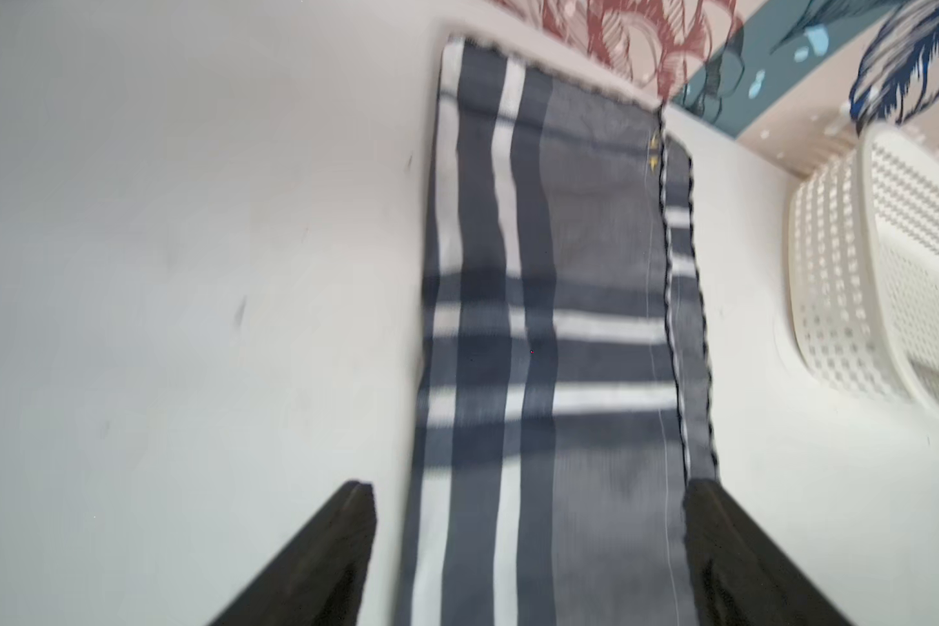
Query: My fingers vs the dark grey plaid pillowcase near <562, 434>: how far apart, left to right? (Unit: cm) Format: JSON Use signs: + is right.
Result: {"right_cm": 1.8}
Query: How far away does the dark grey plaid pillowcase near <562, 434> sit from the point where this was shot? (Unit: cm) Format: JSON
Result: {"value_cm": 26.4}
